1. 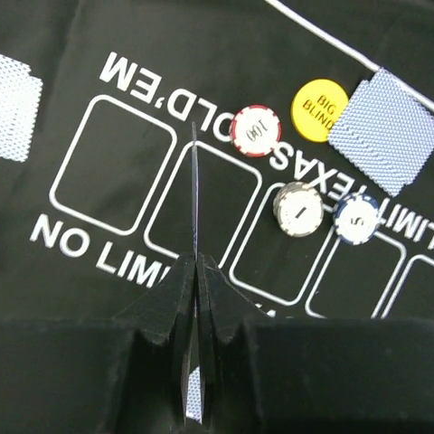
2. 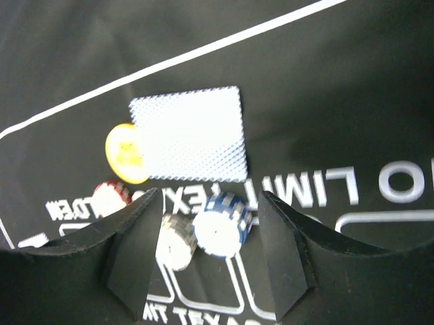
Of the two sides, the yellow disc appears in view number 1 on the right.
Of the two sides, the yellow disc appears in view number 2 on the left.
